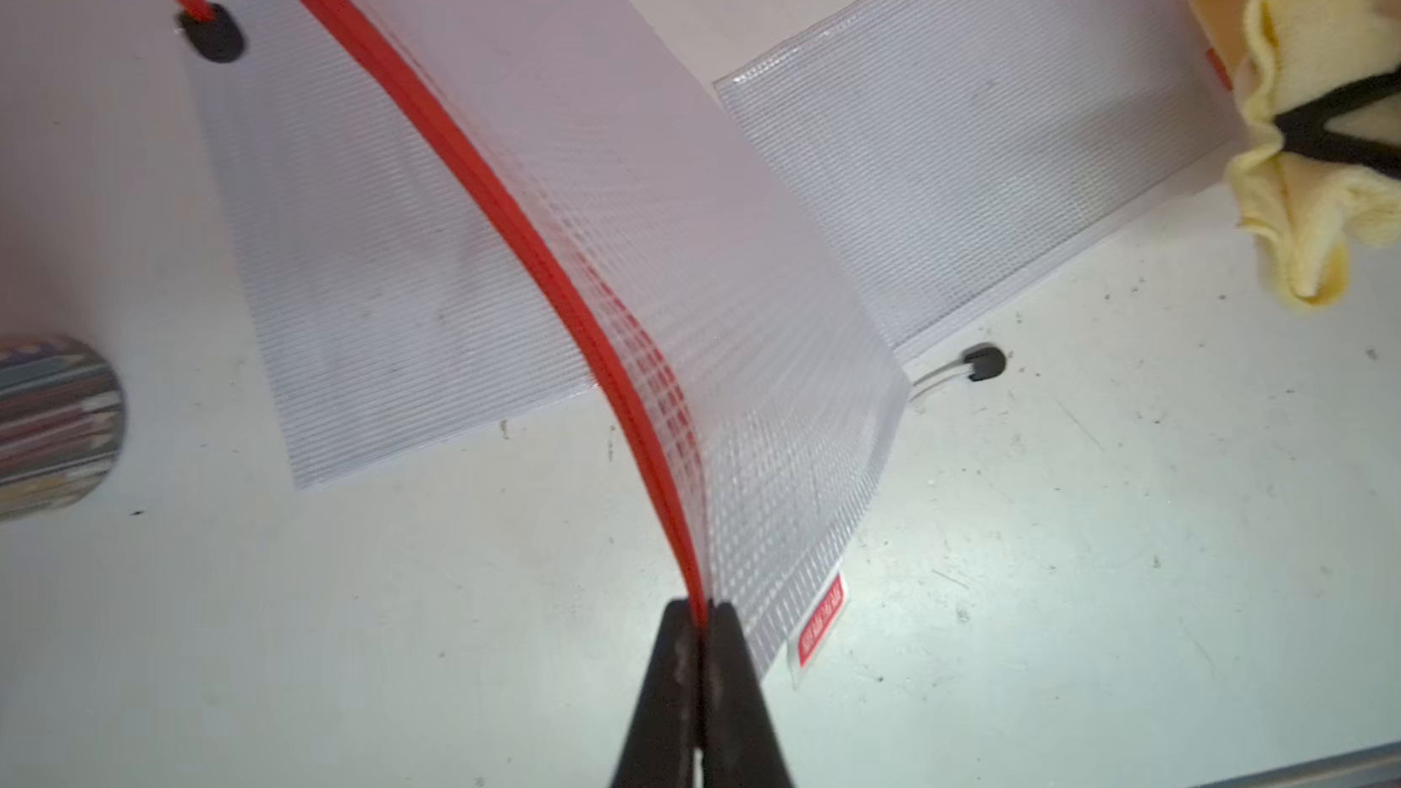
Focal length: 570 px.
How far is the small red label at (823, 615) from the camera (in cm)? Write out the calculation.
Physical size ≈ 4.0 cm
Edges: (797, 657), (842, 586)
Size in the image = √((842 − 797)² + (657 − 586)²) = 84 px
Distance = focal length × physical size / size in the image = 570 × 4.0 / 84 = 27.1 cm
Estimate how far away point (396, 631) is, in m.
0.286
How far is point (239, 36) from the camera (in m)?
0.300
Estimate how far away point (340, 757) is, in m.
0.283
